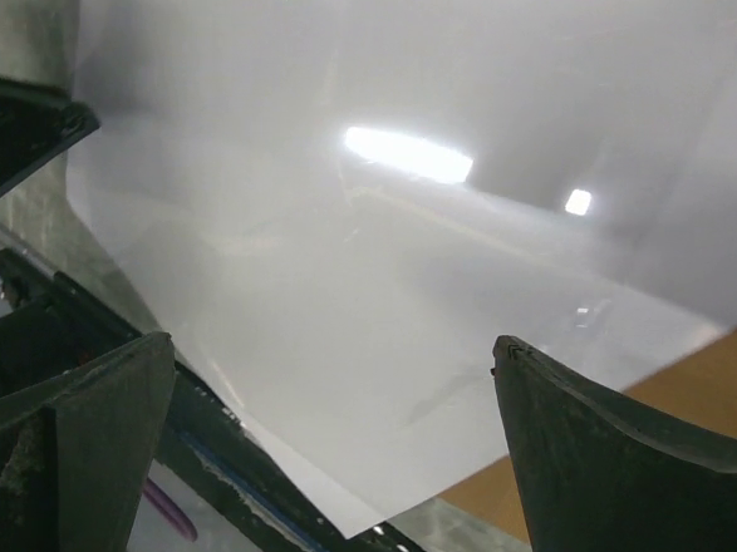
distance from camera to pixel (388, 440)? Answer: That's 0.271 m.
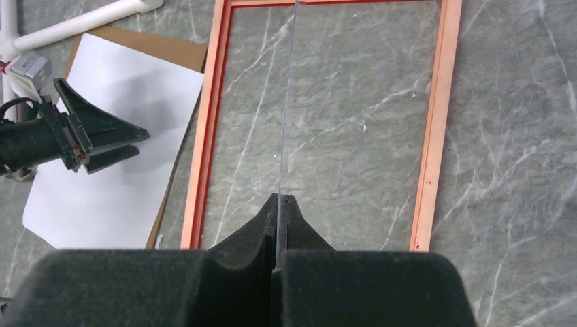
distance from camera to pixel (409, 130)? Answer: That's 0.369 m.
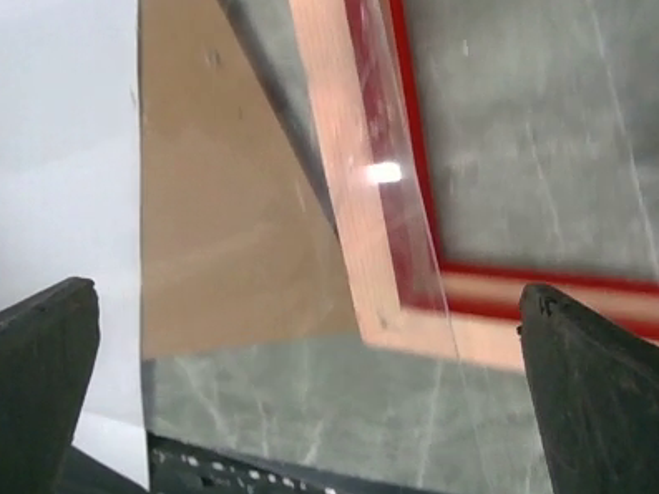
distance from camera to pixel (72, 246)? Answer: That's 0.316 m.
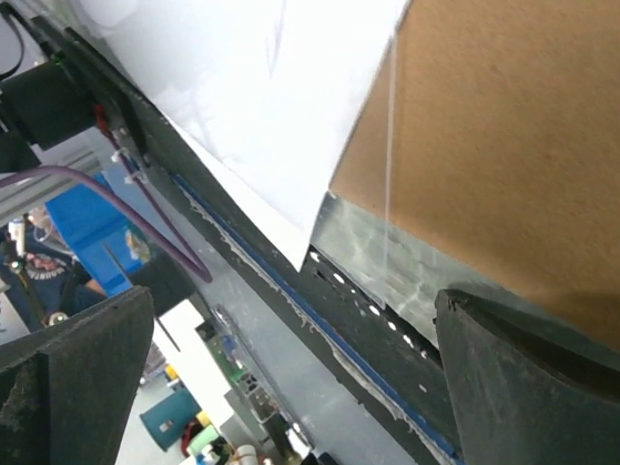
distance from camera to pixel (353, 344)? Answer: That's 0.251 m.
